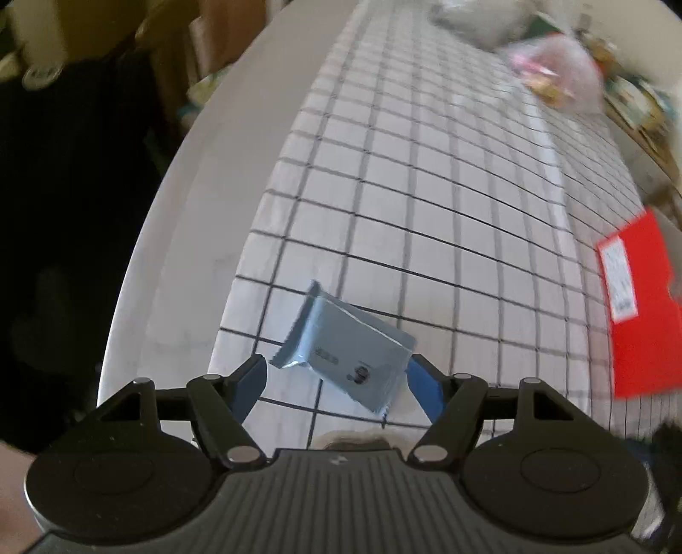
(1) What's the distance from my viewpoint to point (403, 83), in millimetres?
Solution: 347 millimetres from the camera.
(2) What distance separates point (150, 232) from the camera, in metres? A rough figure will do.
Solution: 0.22 metres, roughly.
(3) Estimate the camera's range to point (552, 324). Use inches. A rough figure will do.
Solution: Point (552, 324) sits about 10 inches away.
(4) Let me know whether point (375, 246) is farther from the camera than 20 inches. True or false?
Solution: False.
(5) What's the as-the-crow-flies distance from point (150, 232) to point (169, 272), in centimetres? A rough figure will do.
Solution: 4 centimetres
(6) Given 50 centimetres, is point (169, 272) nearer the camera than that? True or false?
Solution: True.
